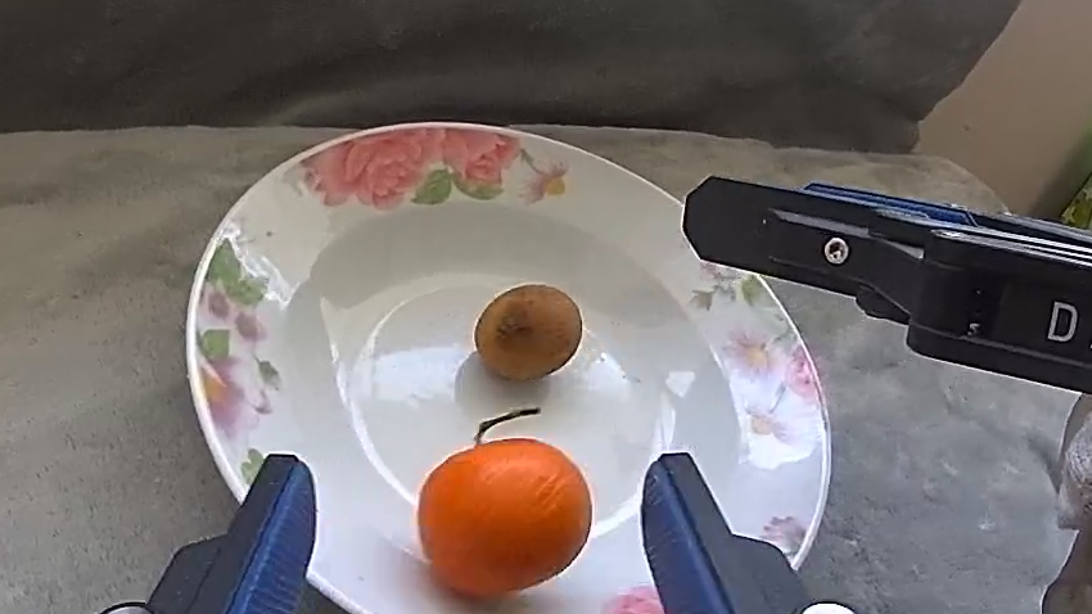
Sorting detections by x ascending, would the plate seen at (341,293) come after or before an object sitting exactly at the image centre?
before

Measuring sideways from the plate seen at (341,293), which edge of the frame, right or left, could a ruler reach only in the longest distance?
right

